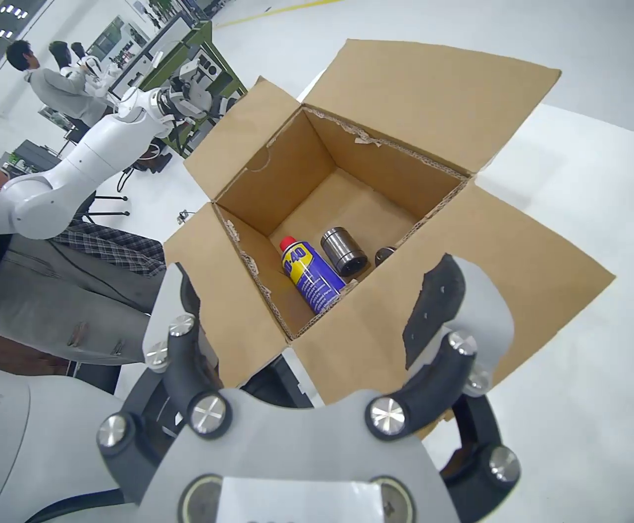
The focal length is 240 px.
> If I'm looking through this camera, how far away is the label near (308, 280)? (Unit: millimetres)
364 millimetres
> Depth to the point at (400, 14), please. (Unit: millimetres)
1708 millimetres
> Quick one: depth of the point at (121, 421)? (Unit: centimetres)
6.5 centimetres
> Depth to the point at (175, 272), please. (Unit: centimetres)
10.2 centimetres
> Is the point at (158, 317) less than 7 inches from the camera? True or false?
true
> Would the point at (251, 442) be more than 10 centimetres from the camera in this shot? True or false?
false
